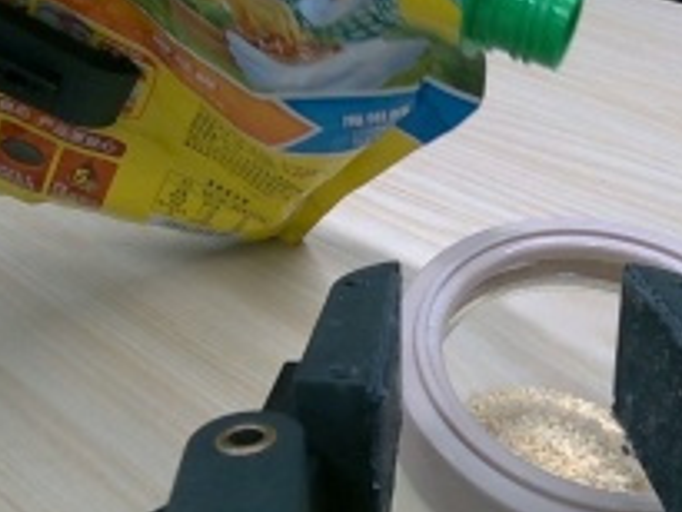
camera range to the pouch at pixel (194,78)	8.4 inches.
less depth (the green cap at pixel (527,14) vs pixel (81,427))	The green cap at pixel (527,14).
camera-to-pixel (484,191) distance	12.9 inches.
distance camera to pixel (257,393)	9.5 inches.
